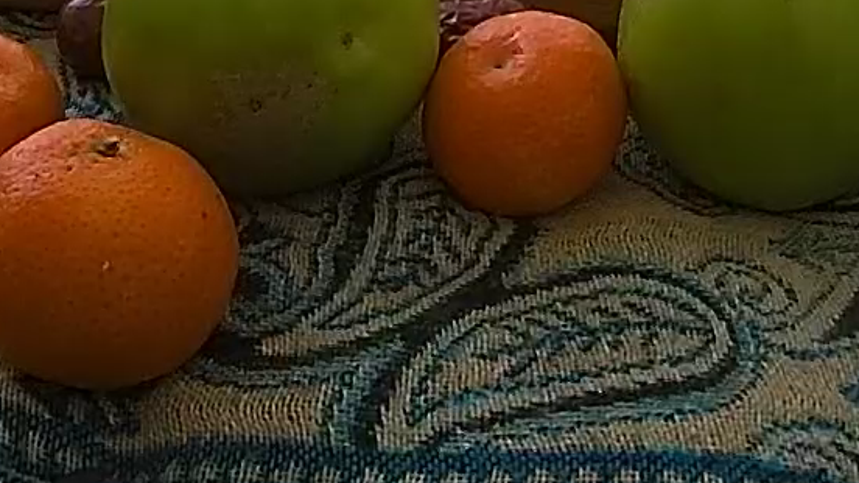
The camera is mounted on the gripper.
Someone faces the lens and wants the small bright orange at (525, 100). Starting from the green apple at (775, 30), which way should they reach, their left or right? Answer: right
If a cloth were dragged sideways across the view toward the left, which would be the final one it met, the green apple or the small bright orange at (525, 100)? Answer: the small bright orange
